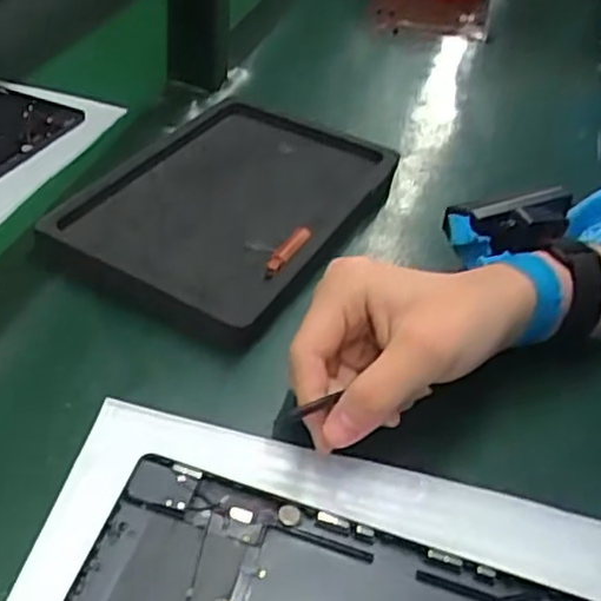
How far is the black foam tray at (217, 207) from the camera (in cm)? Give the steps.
Endpoints: (37, 231), (397, 154)
True size ≈ 25.8 cm
Apparent size = √((397 - 37)² + (231 - 154)²) = 368 px
Focal length ≈ 740 px
Distance = focal length · true size / apparent size = 740 · 25.8 / 368 = 51.9 cm
